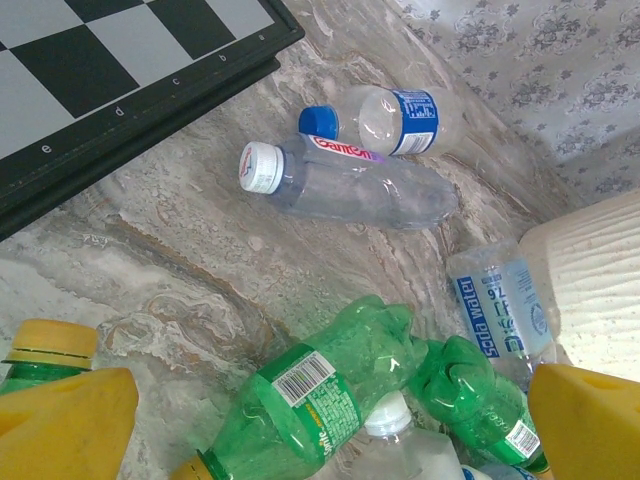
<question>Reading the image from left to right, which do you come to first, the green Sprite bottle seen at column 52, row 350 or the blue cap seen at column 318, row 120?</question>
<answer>the green Sprite bottle</answer>
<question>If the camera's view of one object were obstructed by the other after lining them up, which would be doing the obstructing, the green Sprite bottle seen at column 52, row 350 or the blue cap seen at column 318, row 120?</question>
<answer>the green Sprite bottle</answer>
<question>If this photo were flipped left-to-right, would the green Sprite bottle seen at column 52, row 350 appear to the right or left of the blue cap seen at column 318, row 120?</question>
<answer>right</answer>
